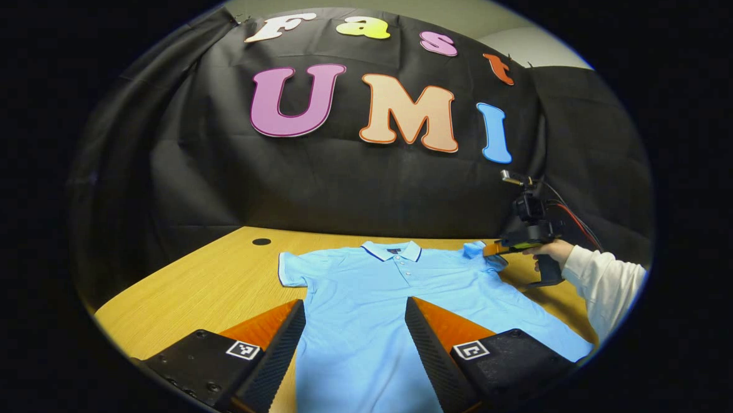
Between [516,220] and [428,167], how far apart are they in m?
0.507

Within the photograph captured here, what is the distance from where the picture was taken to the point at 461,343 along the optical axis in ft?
0.230

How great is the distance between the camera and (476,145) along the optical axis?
24.32 inches

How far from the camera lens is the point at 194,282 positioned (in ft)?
0.742

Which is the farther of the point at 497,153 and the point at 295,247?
the point at 497,153

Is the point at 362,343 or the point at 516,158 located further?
the point at 516,158

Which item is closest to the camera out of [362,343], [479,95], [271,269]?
[362,343]

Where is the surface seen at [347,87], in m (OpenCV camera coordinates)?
(-0.057, -0.435, 0.535)

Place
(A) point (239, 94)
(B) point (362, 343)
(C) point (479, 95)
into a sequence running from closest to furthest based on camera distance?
(B) point (362, 343) < (A) point (239, 94) < (C) point (479, 95)

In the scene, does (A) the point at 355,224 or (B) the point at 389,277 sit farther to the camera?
(A) the point at 355,224

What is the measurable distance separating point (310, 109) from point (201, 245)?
25.51 inches

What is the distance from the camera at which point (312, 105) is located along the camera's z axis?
534 millimetres

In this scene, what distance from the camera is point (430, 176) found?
0.625m

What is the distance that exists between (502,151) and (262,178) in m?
0.878

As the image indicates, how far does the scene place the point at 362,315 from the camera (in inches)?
9.45

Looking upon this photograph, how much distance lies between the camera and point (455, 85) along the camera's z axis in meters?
0.563

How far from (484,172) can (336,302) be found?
0.682 m

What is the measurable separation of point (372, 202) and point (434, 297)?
39.6 centimetres

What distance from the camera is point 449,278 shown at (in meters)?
0.361

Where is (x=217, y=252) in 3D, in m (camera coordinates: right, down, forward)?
(-0.351, 0.117, 0.365)

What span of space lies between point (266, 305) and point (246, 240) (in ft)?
1.033

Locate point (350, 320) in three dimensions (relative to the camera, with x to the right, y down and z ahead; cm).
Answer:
(-2.0, 17.2, 22.6)

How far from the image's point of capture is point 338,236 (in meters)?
0.636
